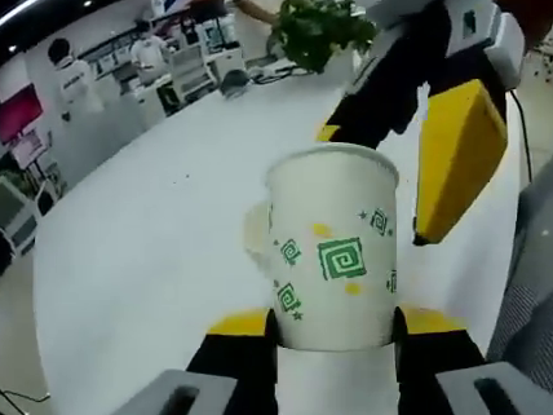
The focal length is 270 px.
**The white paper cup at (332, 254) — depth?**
0.101 metres

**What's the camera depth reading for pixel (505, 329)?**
0.180 metres

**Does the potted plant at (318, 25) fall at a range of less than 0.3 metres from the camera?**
no

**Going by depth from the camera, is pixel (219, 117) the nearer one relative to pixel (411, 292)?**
no

